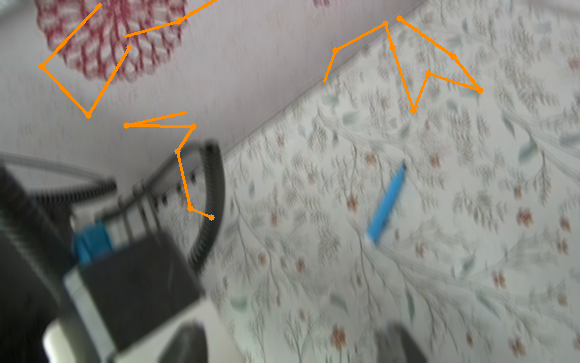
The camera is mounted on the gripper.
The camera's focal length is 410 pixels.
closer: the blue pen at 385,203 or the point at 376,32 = The blue pen at 385,203.
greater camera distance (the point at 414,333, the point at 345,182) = The point at 345,182.
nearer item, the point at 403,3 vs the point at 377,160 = The point at 377,160.
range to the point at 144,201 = 73.2 centimetres.
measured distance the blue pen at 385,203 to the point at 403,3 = 50.3 centimetres.
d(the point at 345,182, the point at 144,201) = 35.9 centimetres.
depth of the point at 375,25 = 84.1 centimetres.
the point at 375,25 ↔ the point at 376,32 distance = 1.8 centimetres.
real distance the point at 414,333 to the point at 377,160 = 22.6 centimetres.
